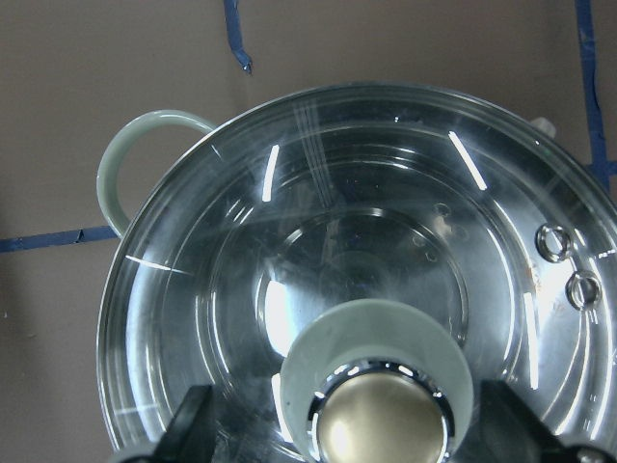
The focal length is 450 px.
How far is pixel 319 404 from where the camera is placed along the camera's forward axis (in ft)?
0.453

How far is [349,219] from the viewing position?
10.79 inches

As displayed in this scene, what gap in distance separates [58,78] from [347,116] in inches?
9.73

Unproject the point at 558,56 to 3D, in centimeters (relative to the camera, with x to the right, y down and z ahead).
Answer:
(16.7, -11.7, 30.3)

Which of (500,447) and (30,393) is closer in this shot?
(500,447)

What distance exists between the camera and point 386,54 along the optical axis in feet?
1.020

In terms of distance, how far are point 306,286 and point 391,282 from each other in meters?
0.054

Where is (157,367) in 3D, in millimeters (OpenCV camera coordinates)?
(-74, 65, 209)

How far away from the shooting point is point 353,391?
0.445 feet

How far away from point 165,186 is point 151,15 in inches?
7.48

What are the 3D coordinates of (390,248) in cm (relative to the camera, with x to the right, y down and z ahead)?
(4.8, 1.3, 28.0)

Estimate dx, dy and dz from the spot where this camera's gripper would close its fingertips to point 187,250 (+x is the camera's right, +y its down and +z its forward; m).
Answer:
(-0.073, -0.049, 0.058)

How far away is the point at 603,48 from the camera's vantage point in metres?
0.300

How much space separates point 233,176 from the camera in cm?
21.5

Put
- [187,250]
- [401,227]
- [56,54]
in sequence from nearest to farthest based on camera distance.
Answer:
[187,250] → [401,227] → [56,54]

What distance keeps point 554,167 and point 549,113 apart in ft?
0.439

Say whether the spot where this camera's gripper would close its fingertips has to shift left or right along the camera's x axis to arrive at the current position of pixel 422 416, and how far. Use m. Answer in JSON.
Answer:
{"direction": "right", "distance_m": 0.021}

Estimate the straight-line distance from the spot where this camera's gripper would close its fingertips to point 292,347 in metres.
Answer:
0.025

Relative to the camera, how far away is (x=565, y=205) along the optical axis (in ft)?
0.662

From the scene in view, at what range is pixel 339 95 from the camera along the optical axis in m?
0.195

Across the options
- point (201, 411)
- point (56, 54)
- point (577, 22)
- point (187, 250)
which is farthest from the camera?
point (56, 54)

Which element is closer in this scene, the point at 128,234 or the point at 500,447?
the point at 500,447

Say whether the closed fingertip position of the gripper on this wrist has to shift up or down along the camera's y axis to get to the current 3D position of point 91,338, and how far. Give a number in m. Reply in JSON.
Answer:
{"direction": "down", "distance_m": 0.024}

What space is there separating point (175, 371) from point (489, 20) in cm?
29.6

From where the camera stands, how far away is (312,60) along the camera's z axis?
1.032 ft

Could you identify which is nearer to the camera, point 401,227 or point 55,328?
point 401,227
